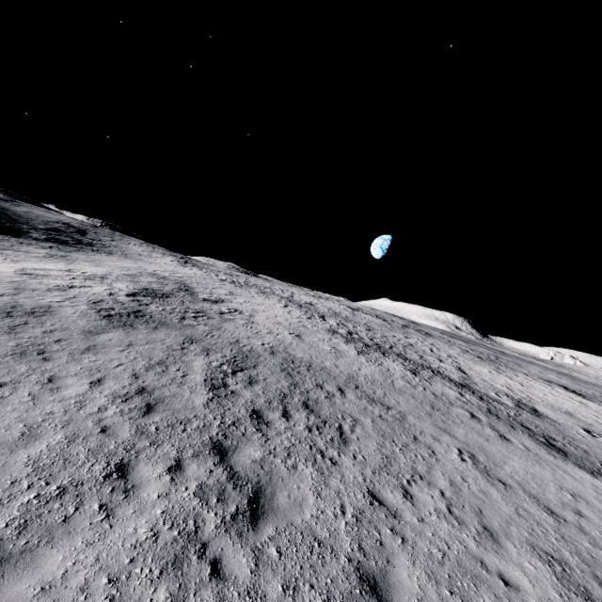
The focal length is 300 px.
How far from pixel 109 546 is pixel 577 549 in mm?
10568

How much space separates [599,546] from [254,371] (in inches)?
452

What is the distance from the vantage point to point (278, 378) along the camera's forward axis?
1276 cm

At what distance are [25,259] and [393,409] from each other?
2932 centimetres

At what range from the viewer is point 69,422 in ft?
23.0

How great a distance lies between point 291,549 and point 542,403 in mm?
22711

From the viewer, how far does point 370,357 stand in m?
20.4

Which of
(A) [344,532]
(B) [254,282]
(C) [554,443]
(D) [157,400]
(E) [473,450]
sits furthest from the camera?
(B) [254,282]

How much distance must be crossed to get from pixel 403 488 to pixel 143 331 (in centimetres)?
1196

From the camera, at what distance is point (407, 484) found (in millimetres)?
8250

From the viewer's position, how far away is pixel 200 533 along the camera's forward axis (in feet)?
17.6

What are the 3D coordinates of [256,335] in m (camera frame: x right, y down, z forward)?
(-2.71, 2.08, 18.23)

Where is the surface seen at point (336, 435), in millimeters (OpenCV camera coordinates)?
(1136, 4317, 9695)

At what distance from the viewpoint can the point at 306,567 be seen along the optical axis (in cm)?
529

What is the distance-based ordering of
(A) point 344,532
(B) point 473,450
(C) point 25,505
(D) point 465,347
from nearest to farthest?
(C) point 25,505 → (A) point 344,532 → (B) point 473,450 → (D) point 465,347

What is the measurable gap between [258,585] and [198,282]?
34.4m

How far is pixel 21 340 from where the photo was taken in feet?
32.4

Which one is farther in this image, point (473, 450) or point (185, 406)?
point (473, 450)

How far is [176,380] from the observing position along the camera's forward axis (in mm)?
10242

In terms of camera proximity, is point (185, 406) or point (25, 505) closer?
point (25, 505)

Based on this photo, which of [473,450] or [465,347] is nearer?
[473,450]

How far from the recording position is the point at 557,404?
21234 millimetres

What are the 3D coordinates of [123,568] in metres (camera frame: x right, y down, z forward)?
(-2.66, 4.02, 4.52)
